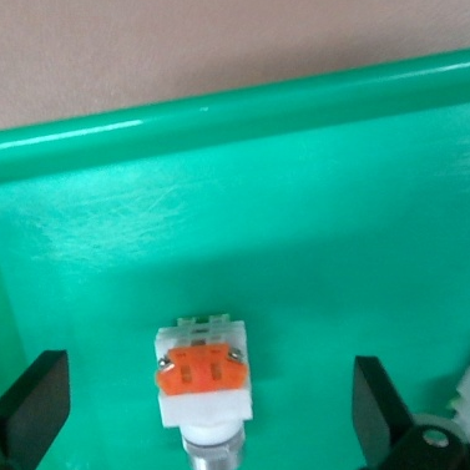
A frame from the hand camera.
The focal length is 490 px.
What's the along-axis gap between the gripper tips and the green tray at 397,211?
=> 5.2 cm
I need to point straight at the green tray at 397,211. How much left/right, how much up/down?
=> 7.8 cm right; 5.3 cm up
